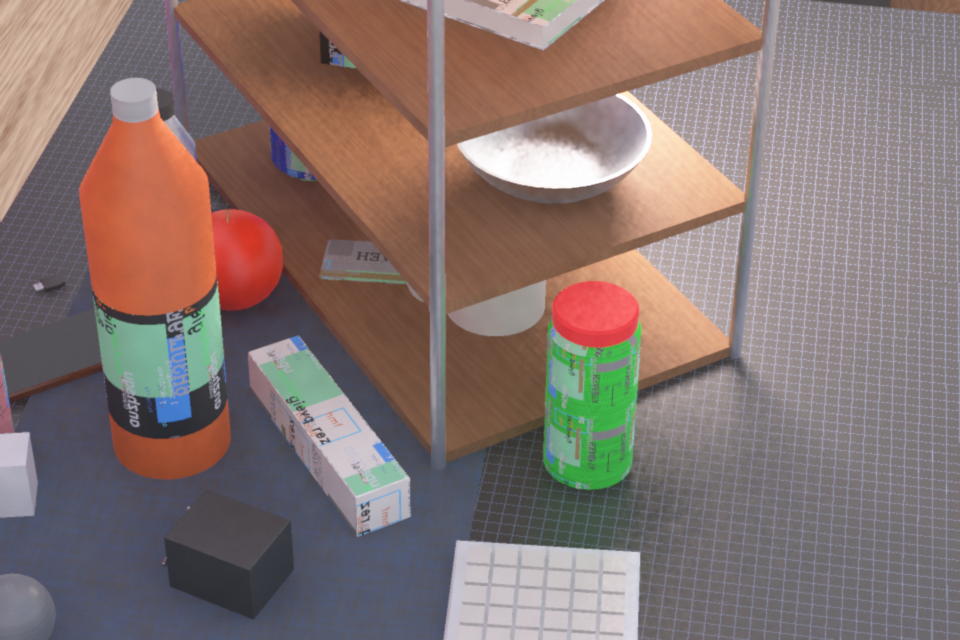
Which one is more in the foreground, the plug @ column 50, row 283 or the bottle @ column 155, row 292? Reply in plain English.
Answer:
Closer: the bottle
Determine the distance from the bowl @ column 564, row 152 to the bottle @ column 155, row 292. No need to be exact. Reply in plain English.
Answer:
About 1 foot.
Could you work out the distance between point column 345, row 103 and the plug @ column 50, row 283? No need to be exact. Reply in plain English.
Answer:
About 1 foot, straight-line.
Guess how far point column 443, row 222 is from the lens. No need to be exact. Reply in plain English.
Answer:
I'd say 5 feet.
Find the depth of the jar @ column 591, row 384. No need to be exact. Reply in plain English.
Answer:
Approximately 5 feet.
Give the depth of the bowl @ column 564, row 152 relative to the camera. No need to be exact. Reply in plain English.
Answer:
It's 5 feet away.
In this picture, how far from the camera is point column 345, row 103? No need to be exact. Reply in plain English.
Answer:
It's 5 feet away.
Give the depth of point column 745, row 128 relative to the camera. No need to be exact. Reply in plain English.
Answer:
Close to 6 feet.
